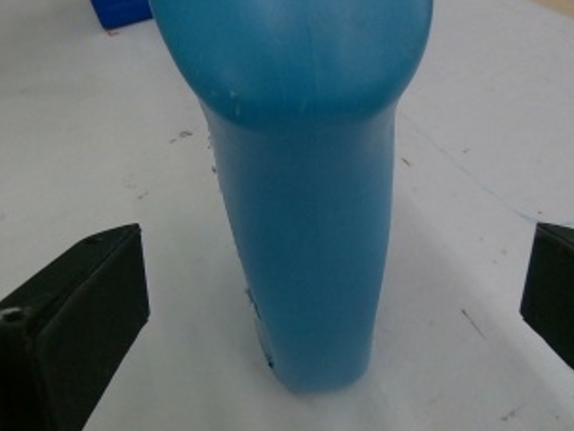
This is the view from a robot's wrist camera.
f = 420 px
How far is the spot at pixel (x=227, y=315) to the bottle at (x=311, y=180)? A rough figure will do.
5 inches
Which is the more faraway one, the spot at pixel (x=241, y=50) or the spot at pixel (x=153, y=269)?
the spot at pixel (x=153, y=269)
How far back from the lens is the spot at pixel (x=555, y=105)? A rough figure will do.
11 inches
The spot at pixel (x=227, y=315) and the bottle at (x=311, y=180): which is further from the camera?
the spot at pixel (x=227, y=315)
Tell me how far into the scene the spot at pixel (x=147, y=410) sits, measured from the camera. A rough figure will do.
7 inches
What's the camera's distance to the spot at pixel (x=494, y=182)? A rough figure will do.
9 inches
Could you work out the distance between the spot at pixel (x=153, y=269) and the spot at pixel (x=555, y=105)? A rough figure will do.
11 inches
